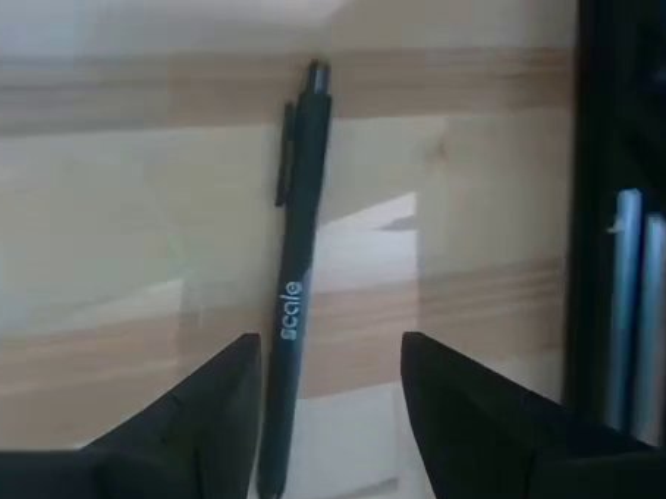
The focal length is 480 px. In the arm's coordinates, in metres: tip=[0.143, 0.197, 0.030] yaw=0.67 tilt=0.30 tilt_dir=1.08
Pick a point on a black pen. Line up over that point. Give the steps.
Black pen: at (305, 131)
Where the gripper would land: (285, 297)
Gap right in the image: about 0.007 m
Gap up in the image: about 0.049 m
Image right, in the arm's axes = (cos(yaw), sin(yaw)) = (cos(0.67), sin(0.67)) = (0.784, 0.621)
Image up, in the arm's axes = (-sin(yaw), cos(yaw)) = (-0.621, 0.784)
Move = gap right * image right + gap up * image up = 0.007 * (0.784, 0.621) + 0.049 * (-0.621, 0.784) = (-0.025, 0.043) m
Goal = tip + move = (0.143, 0.197) + (-0.025, 0.043) = (0.118, 0.240) m
Length of the move = sqrt((-0.025)^2 + 0.043^2) = 0.050 m
Lined up to begin with (within 0.02 m)? 0.050 >= 0.02, so no
